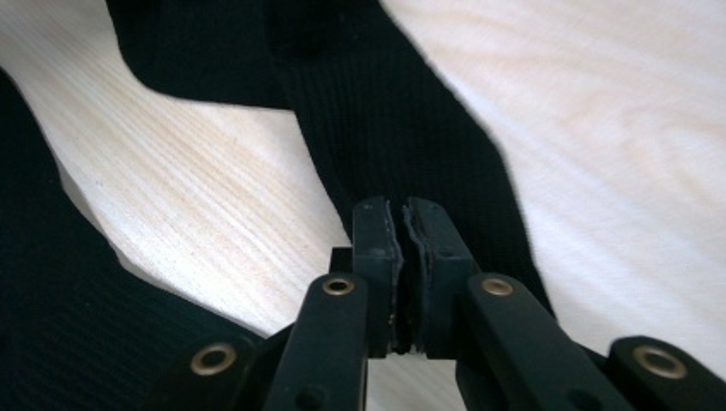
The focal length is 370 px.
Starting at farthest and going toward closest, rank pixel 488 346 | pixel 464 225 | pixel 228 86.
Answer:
1. pixel 228 86
2. pixel 464 225
3. pixel 488 346

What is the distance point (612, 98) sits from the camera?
0.138 meters

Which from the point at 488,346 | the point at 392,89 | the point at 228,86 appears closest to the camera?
the point at 488,346

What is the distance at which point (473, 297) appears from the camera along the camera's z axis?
68 millimetres

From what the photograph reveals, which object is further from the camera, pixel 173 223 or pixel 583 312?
pixel 173 223

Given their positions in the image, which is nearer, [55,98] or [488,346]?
[488,346]

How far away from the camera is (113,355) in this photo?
0.123 meters

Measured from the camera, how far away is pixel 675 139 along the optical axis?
0.131 meters

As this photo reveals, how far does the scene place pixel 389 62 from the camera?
0.145m

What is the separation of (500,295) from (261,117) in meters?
0.120

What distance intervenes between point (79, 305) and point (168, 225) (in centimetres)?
4.0

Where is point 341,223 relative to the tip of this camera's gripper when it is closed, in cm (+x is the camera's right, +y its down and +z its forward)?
(-1.6, 0.0, 1.6)

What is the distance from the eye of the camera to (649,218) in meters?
0.123

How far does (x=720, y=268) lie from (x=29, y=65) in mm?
292

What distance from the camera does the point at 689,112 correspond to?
0.437 ft

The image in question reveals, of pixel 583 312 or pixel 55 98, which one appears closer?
pixel 583 312

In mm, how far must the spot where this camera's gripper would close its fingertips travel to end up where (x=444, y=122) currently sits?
44

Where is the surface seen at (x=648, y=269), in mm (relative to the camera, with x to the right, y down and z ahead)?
(91, 21, 118)

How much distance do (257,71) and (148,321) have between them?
0.107 metres

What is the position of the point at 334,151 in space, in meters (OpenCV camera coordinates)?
(-0.010, -0.019, 0.129)

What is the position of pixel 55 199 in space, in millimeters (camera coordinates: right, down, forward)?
(-124, -2, 149)

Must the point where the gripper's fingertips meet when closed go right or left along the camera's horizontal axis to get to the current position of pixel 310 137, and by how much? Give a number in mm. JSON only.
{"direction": "left", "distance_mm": 28}

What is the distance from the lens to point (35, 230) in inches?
5.67

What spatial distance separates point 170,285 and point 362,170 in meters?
0.081

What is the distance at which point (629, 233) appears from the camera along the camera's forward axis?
0.122 metres

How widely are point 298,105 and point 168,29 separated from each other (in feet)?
0.272

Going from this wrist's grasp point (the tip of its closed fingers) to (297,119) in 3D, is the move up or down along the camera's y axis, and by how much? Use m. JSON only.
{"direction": "up", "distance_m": 0.040}
